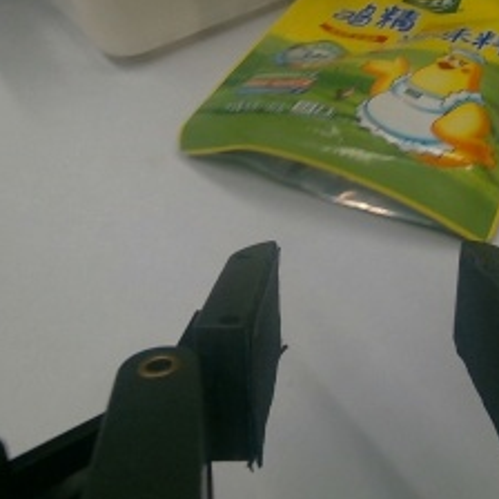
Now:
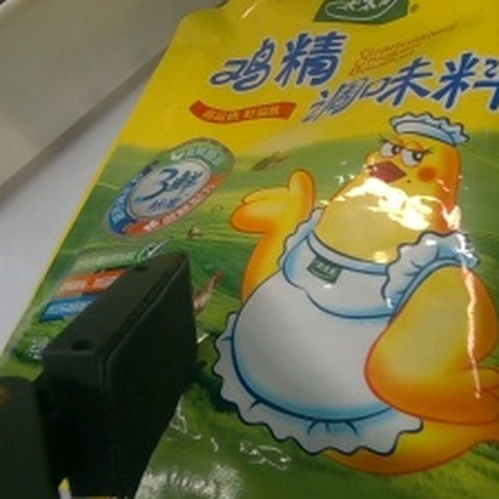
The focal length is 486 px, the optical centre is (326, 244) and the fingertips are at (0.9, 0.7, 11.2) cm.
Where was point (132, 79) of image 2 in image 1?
[261, 9]
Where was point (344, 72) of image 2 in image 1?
[418, 29]
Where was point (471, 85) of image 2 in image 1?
[490, 44]
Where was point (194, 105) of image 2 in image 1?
[323, 25]
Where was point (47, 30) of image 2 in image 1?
out of view
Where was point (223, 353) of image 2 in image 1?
[360, 110]
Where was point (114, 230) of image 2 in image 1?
[279, 66]
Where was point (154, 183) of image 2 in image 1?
[299, 53]
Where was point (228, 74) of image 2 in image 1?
[344, 15]
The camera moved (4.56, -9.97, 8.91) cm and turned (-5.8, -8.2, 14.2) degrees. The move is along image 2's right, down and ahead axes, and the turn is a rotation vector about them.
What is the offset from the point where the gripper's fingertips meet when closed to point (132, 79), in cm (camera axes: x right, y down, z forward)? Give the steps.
Match in image 1: (261, 9)
Lens distortion: small
Corrected for the turn = (261, 9) rotated by (5.8, 8.2, -14.2) degrees = (265, -34)
Shift in x = 265 - 132 = 133 px
Pixels from centre = 265 - 326 = -61 px
Depth = (focal length * move right - pixels from centre * move ahead) / shift = (486 * 4.56 - (-61) * 8.91) / 133 = (2216.16 - (-543.51)) / 133 = 2759.67 / 133 = 20.7 cm
Right of the camera = (x - centre x) * depth / focal length = (132 - 326) * 20.7 / 486 = -8.3 cm
Down from the camera = (y - centre y) * depth / focal length = (79 - 244) * 20.7 / 486 = -7.0 cm
Offset = (right, down, depth) - fingertips = (-8.3, -7.0, 20.7) - (0.9, 0.7, 11.2) = (-9.2, -7.7, 9.5) cm
Between the fingers? no
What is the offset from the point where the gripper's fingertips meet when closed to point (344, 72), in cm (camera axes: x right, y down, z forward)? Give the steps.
Match in image 1: (418, 29)
Lens distortion: small
Corrected for the turn = (418, 29) rotated by (5.8, 8.2, -14.2) degrees = (431, -67)
Shift in y = -67 - 72 = -139 px
Pixels from centre = -67 - 244 = -311 px
Depth = (focal length * move down - pixels from centre * move ahead) / shift = (486 * (-9.97) - (-311) * 8.91) / (-139) = (-4845.42 - (-2771.01)) / (-139) = -2074.41 / (-139) = 14.9 cm
Right of the camera = (x - centre x) * depth / focal length = (344 - 326) * 14.9 / 486 = 0.6 cm
Down from the camera = (y - centre y) * depth / focal length = (72 - 244) * 14.9 / 486 = -5.3 cm
Offset = (right, down, depth) - fingertips = (0.6, -5.3, 14.9) - (0.9, 0.7, 11.2) = (-0.3, -6.0, 3.7) cm
Between the fingers? no
